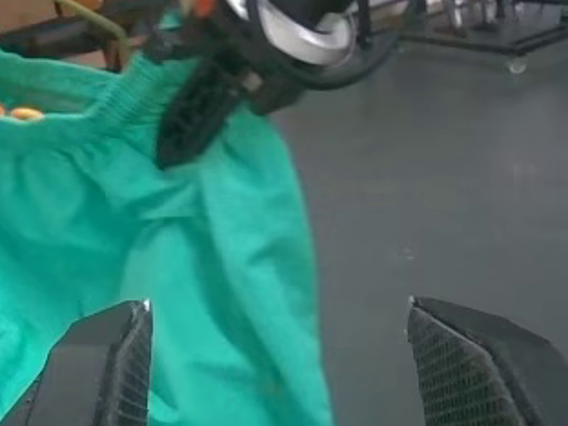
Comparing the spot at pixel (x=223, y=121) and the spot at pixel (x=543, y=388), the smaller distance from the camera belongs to the spot at pixel (x=543, y=388).
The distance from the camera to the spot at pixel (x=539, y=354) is 0.08 m.
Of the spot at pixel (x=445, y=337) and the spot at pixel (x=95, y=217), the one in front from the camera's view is the spot at pixel (x=445, y=337).
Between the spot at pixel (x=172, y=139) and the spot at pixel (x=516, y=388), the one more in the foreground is the spot at pixel (x=516, y=388).
